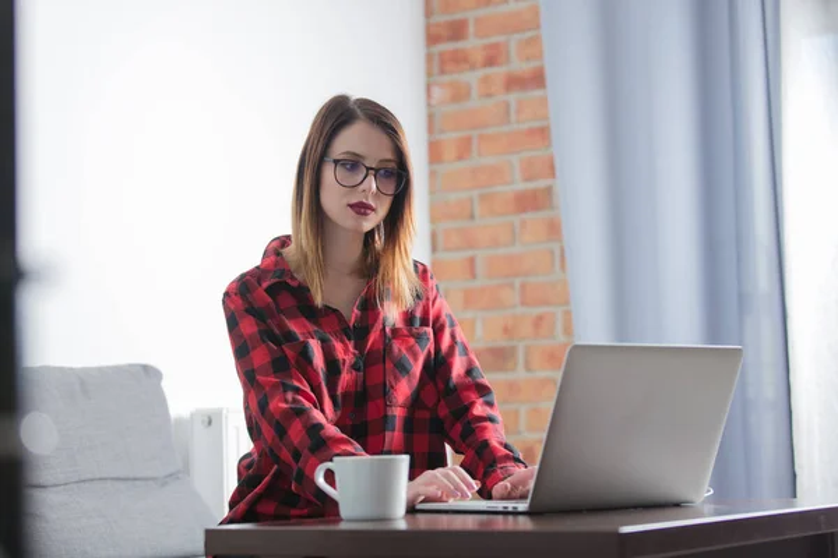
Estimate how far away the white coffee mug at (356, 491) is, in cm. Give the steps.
Opposite edges: (314, 482), (409, 482)
Physical size: about 15.2 cm
Size in pixels = 409 - 314 = 95 px
Focal length: about 1860 px
Distance = focal length * physical size / size in pixels = 1860 * 15.2 / 95 = 297.6 cm
